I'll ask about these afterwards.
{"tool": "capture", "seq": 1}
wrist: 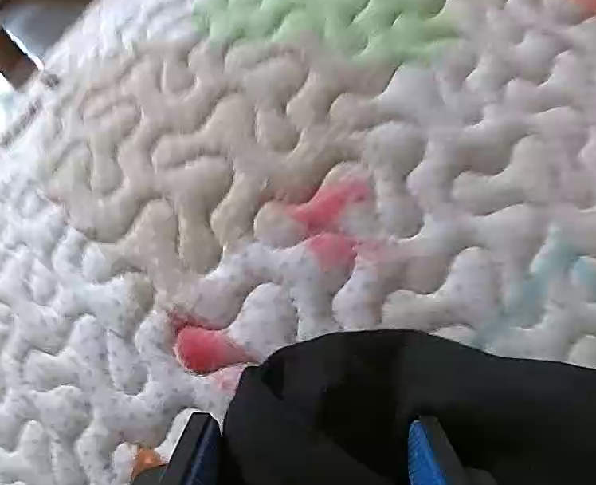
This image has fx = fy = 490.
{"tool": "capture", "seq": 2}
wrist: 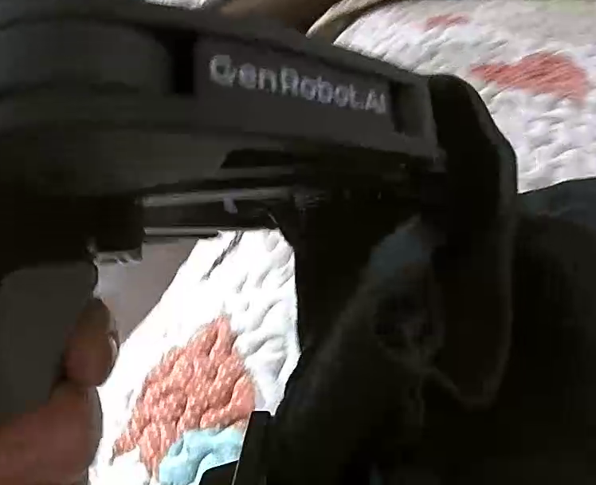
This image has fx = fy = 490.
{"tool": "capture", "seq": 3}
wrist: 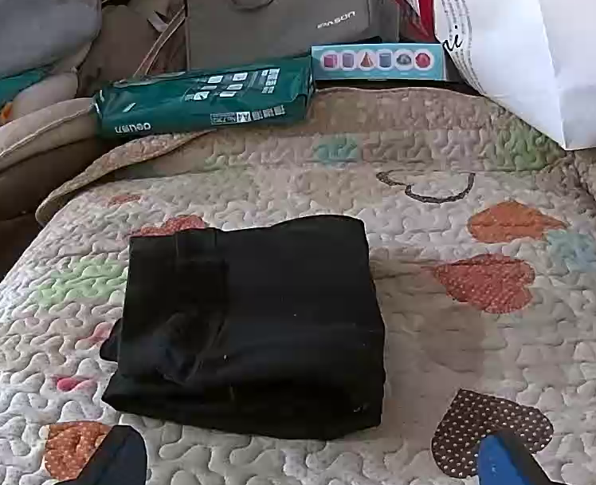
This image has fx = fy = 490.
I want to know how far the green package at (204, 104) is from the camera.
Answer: around 66.1 centimeters
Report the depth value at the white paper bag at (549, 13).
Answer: around 47.5 centimeters
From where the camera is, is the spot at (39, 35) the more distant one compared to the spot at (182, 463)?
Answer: yes
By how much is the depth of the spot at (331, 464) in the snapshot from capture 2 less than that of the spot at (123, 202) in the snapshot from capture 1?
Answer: 6.5 centimeters
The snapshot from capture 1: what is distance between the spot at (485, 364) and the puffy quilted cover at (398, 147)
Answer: around 7.2 centimeters
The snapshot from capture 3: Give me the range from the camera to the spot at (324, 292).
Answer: around 34.5 centimeters
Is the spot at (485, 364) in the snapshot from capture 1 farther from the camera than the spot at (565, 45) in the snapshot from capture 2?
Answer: no
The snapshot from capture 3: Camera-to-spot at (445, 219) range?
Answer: around 49.1 centimeters
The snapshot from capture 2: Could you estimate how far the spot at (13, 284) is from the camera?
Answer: around 8.7 centimeters
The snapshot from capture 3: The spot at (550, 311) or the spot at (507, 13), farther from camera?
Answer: the spot at (507, 13)
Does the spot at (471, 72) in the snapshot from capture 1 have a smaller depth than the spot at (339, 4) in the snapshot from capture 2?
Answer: yes
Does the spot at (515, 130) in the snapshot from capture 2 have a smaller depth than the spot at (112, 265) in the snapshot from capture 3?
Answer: yes
